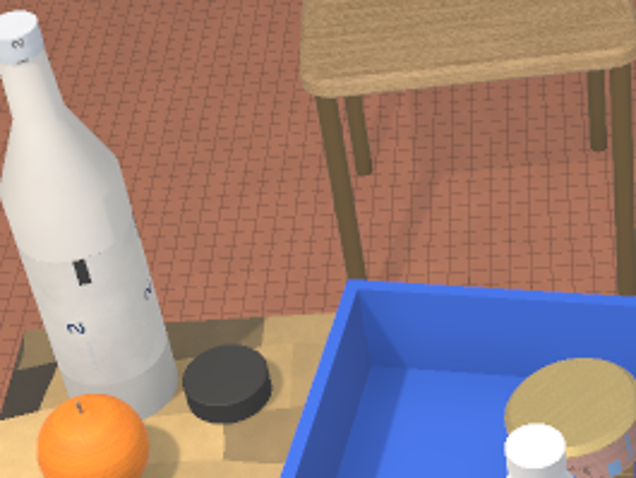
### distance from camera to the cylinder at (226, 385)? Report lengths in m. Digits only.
1.157

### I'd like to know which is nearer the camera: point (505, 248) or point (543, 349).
point (543, 349)

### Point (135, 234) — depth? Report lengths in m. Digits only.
1.106

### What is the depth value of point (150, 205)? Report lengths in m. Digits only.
2.783

